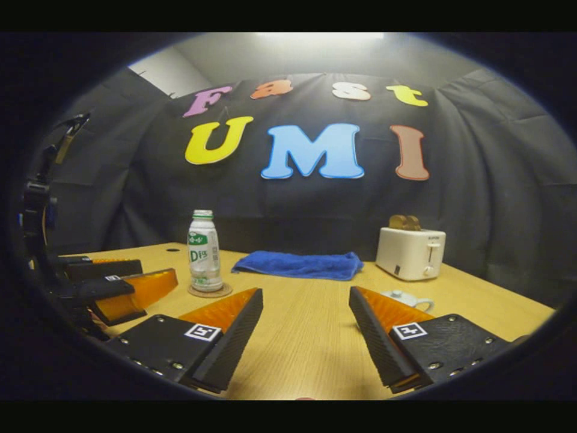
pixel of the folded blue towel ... (299, 264)
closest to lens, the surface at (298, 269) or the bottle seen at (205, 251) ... The bottle seen at (205, 251).
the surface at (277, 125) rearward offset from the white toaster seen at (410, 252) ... 31.3 centimetres.
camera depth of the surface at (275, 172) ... 69.1 centimetres.
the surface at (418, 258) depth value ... 37.9 centimetres.
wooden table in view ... Yes.
